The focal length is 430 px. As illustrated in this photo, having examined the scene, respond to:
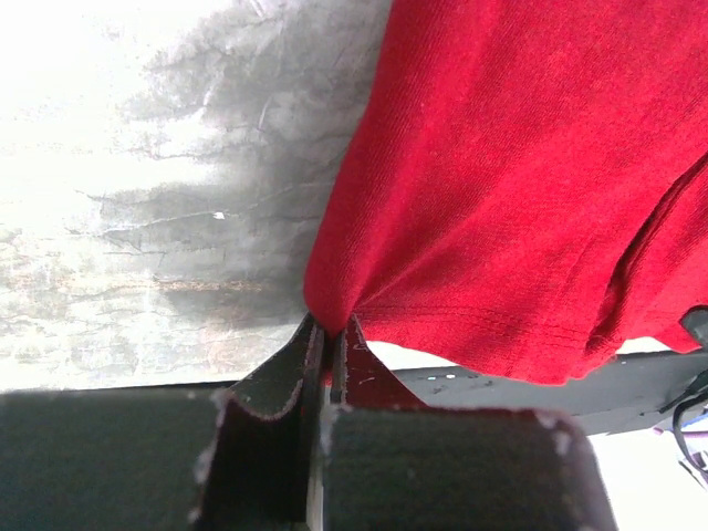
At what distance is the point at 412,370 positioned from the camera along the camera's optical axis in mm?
202

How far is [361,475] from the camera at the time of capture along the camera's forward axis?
30mm

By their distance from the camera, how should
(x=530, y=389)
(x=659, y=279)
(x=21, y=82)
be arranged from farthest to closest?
(x=530, y=389) > (x=659, y=279) > (x=21, y=82)

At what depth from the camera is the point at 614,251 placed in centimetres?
16.2

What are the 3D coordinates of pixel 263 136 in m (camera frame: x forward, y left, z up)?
(0.098, 0.020, 0.030)

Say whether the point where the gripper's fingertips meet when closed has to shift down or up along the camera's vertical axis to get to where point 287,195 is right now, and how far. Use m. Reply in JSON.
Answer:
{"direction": "up", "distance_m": 0.036}

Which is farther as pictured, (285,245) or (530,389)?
(530,389)

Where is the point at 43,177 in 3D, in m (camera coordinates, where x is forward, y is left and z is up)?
(0.091, 0.066, 0.019)

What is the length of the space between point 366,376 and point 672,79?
4.43 inches

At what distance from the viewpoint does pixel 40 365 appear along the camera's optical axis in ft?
0.436

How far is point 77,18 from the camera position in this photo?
73 millimetres

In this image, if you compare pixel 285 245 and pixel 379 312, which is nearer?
pixel 285 245

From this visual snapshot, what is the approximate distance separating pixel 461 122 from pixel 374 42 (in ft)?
0.104

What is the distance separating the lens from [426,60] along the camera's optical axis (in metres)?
0.088

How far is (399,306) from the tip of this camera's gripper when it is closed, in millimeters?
23

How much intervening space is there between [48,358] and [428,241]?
0.122 meters

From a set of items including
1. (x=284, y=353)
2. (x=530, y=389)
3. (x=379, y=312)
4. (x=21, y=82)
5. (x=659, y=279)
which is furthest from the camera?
(x=530, y=389)

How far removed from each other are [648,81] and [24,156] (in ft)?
0.491

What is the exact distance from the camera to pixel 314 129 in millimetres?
100

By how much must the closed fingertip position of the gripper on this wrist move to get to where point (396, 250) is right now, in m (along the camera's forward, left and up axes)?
(-0.017, -0.019, 0.023)

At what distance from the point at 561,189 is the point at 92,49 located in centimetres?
12.6

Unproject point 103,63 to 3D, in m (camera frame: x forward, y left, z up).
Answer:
(0.079, 0.046, 0.038)

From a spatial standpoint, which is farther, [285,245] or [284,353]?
[285,245]

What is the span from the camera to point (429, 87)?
0.092m

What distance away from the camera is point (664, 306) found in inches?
8.18

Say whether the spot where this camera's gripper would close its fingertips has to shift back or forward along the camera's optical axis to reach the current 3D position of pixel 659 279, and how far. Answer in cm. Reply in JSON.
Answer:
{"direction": "forward", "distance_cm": 2.5}

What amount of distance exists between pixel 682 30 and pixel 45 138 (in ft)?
0.480
